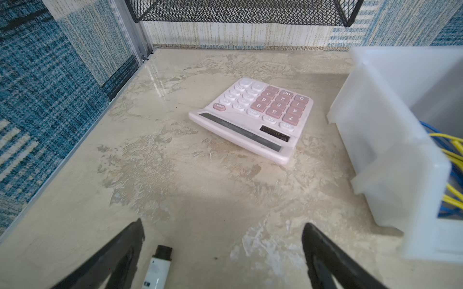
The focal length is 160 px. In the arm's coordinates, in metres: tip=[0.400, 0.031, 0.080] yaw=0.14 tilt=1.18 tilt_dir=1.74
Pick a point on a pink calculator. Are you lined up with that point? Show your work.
Pink calculator: at (258, 114)
Spot straight below the gripper: (225, 252)
Gap right in the image ≈ 0.046 m
Gap up in the image ≈ 0.132 m
Image right, in the arm's axes = (cos(yaw), sin(yaw)) = (cos(0.14), sin(0.14)) = (0.990, 0.140)
Image up, in the arm's axes = (-sin(yaw), cos(yaw)) = (-0.140, 0.990)
Move = gap right × image right + gap up × image up = 0.046 × (0.990, 0.140) + 0.132 × (-0.140, 0.990) = (0.027, 0.137) m
Goal = tip + move = (0.400, 0.031) + (0.027, 0.137) = (0.427, 0.168) m
Distance to move = √(0.027² + 0.137²) = 0.140 m
Lined up (within 0.02 m)? 0.140 ≥ 0.02, so no
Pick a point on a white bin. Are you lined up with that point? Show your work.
White bin: at (402, 86)
Spot straight below the gripper: (225, 252)
Gap right in the image ≈ 0.214 m
Gap up in the image ≈ 0.143 m
Image right, in the arm's axes = (cos(yaw), sin(yaw)) = (cos(0.14), sin(0.14)) = (0.990, 0.140)
Image up, in the arm's axes = (-sin(yaw), cos(yaw)) = (-0.140, 0.990)
Move = gap right × image right + gap up × image up = 0.214 × (0.990, 0.140) + 0.143 × (-0.140, 0.990) = (0.192, 0.172) m
Goal = tip + move = (0.400, 0.031) + (0.192, 0.172) = (0.592, 0.203) m
Distance to move = √(0.192² + 0.172²) = 0.258 m
Lined up (within 0.02 m)? 0.258 ≥ 0.02, so no
